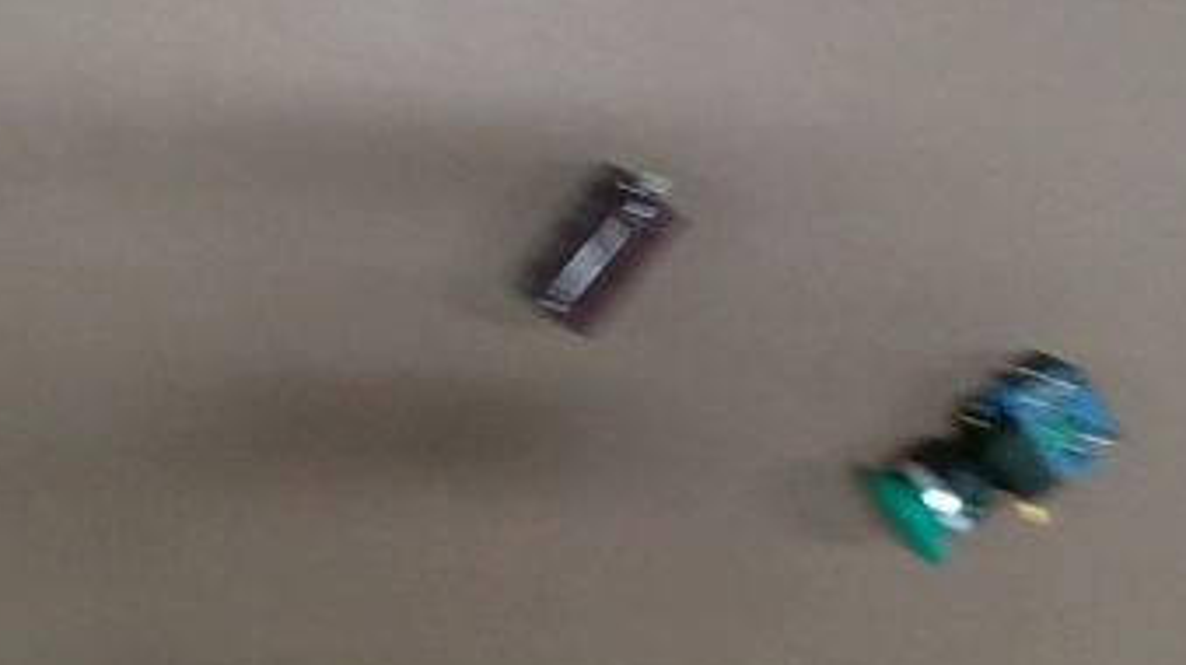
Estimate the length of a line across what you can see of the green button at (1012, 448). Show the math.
True size: about 8.0 cm
Edge pixels: (898, 532), (1093, 390)
Apparent size = sqrt((1093 - 898)^2 + (532 - 390)^2) = 241 px
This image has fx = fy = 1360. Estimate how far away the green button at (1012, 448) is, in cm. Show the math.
Depth = focal length * true size / apparent size = 1360 * 8.0 / 241 = 45.1 cm
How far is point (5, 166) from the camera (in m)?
0.44
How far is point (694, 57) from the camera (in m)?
0.45
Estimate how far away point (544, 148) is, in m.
0.45
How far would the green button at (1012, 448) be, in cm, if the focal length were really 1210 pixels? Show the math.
Depth = focal length * true size / apparent size = 1210 * 8.0 / 241 = 40.2 cm
